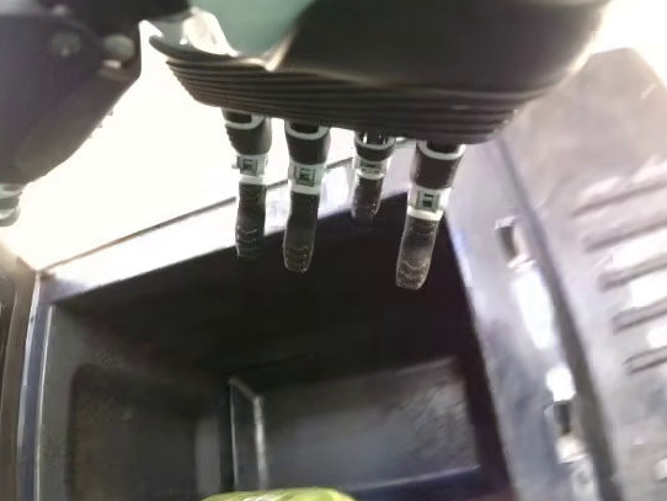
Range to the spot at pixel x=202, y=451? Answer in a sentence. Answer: From the lens, the spot at pixel x=202, y=451 is about 40.0 cm away.
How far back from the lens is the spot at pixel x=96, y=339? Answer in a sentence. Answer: From the lens, the spot at pixel x=96, y=339 is about 34.0 cm away.
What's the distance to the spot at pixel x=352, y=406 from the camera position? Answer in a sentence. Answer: The image puts the spot at pixel x=352, y=406 at a depth of 48.0 cm.
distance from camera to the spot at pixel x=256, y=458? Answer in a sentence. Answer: The z-distance from the camera to the spot at pixel x=256, y=458 is 46.6 cm.
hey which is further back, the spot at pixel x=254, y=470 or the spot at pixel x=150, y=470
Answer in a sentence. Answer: Of the spot at pixel x=254, y=470 and the spot at pixel x=150, y=470, the one farther from the camera is the spot at pixel x=254, y=470.
